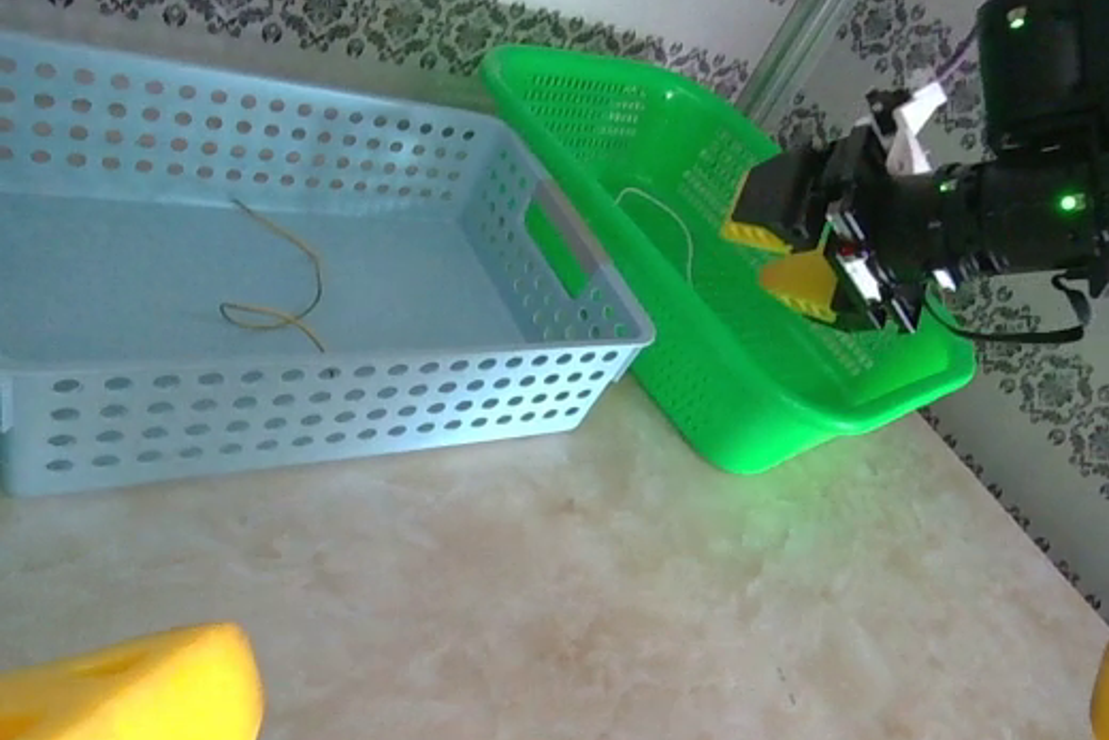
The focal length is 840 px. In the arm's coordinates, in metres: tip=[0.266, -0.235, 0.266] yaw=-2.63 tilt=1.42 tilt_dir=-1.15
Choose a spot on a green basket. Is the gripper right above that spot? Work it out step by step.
Green basket: at (756, 380)
Where the gripper would land: below the picture
Offset right in the picture ≈ 0.131 m
Offset up in the picture ≈ 0.304 m
Picture right, in the arm's axes = (cos(yaw), sin(yaw)) = (cos(-2.63), sin(-2.63)) = (-0.872, -0.490)
Picture up, in the arm's axes = (-sin(yaw), cos(yaw)) = (0.490, -0.872)
Move = offset right × picture right + offset up × picture up = 0.131 × (-0.872, -0.490) + 0.304 × (0.490, -0.872) = (0.035, -0.329) m
Target = tip + move = (0.266, -0.235) + (0.035, -0.329) = (0.301, -0.564) m
Length of the move = √(0.035² + (-0.329)²) = 0.331 m
Lined up (within 0.02 m)? 0.331 ≥ 0.02, so no
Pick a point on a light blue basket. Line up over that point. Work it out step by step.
Light blue basket: at (111, 327)
Where the gripper would land: below the picture
Offset right in the picture ≈ -0.164 m
Offset up in the picture ≈ 0.265 m
Picture right, in the arm's axes = (cos(yaw), sin(yaw)) = (cos(-2.63), sin(-2.63)) = (-0.872, -0.490)
Picture up, in the arm's axes = (-sin(yaw), cos(yaw)) = (0.490, -0.872)
Move = offset right × picture right + offset up × picture up = -0.164 × (-0.872, -0.490) + 0.265 × (0.490, -0.872) = (0.273, -0.151) m
Target = tip + move = (0.266, -0.235) + (0.273, -0.151) = (0.539, -0.386) m
Length of the move = √(0.273² + (-0.151)²) = 0.312 m
Lined up before the move (within 0.02 m)? 0.312 ≥ 0.02, so no
